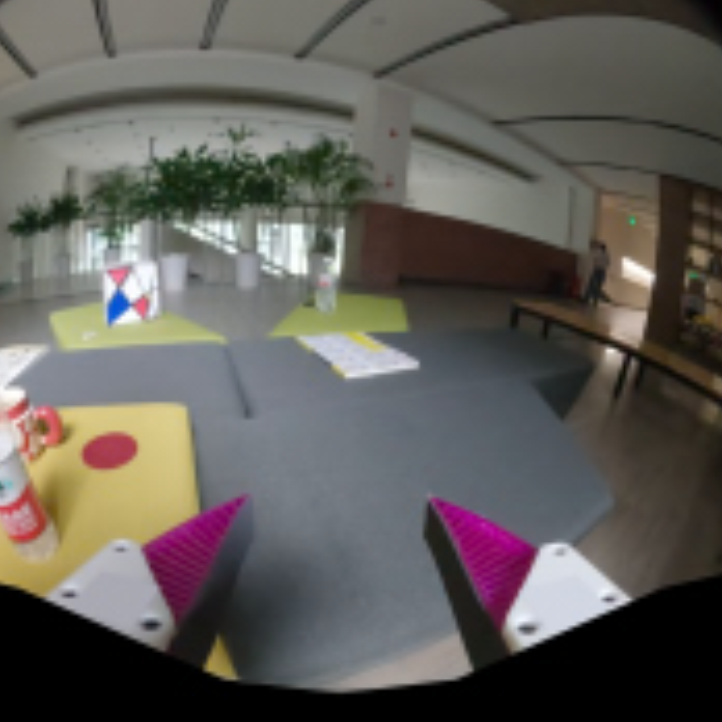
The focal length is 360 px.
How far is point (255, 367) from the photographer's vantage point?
883mm

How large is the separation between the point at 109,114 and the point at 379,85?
428.1 centimetres

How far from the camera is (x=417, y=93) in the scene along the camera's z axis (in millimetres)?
4157

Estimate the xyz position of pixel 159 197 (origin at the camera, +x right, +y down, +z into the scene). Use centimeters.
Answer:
(-217.1, -180.9, 322.5)

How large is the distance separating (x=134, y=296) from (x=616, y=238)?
32.646ft

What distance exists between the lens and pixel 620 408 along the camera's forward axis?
1807 millimetres

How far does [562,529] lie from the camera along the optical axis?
1.384 feet

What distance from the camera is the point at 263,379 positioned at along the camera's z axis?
820 millimetres

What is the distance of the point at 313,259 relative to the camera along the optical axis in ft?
14.71

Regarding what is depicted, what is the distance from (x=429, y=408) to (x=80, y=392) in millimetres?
780

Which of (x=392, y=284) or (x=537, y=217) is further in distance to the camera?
(x=537, y=217)

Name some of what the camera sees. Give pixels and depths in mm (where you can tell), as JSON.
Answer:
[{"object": "yellow mat", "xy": [85, 516], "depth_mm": 293}, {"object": "grey table", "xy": [354, 462], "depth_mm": 555}, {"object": "flat red disc", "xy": [109, 450], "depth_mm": 407}, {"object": "clear plastic bottle", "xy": [6, 475]}, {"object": "white sheet", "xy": [367, 354], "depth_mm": 1026}]

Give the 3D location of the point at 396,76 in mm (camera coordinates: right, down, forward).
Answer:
(537, -3803, 3717)

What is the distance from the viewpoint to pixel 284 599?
30.2 centimetres

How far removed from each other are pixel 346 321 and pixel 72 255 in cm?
624.4

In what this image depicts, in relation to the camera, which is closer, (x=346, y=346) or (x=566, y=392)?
(x=346, y=346)

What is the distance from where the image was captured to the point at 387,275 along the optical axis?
5.08 meters

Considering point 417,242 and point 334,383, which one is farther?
point 417,242
